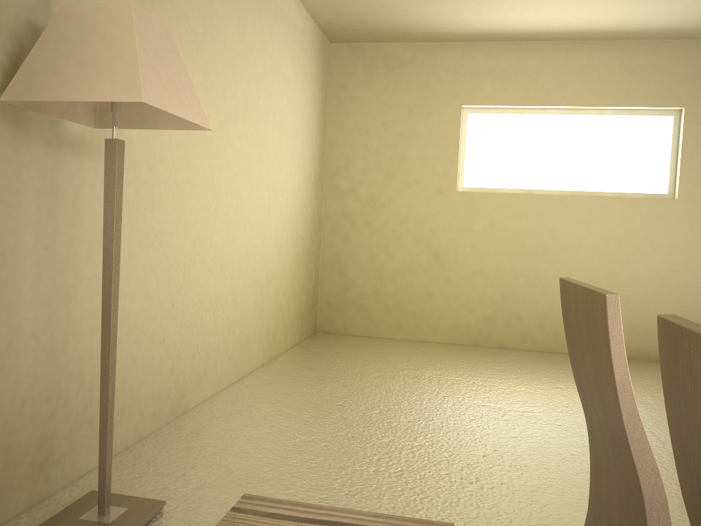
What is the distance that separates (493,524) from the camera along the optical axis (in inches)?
90.9

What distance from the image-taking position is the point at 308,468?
277 centimetres

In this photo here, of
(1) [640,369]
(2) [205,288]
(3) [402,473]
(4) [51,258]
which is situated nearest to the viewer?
(4) [51,258]

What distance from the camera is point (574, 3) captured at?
15.9ft

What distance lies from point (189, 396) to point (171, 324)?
1.69 feet

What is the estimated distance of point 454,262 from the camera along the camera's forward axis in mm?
6076

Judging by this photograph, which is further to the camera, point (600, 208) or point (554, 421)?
point (600, 208)

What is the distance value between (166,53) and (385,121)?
4.25 meters

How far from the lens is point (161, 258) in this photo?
3.09 metres

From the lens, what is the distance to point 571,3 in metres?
4.88

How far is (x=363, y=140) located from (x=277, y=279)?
1.99 metres

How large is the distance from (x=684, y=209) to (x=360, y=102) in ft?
10.7

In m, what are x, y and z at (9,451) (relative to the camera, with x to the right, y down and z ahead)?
(-1.19, 0.66, 2.13)

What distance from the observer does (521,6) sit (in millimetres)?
4987

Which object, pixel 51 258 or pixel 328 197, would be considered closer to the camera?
pixel 51 258

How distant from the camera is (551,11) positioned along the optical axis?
5.06 m

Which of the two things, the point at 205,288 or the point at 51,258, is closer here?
the point at 51,258

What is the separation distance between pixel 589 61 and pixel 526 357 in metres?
2.85

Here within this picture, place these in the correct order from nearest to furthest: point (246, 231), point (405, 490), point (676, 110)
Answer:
point (405, 490) → point (246, 231) → point (676, 110)

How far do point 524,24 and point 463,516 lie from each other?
448 centimetres

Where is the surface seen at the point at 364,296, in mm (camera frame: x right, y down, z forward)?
(145, 350, 6270)

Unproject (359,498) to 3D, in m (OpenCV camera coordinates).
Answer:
(0.03, 0.96, 2.47)

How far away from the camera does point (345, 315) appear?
632 centimetres
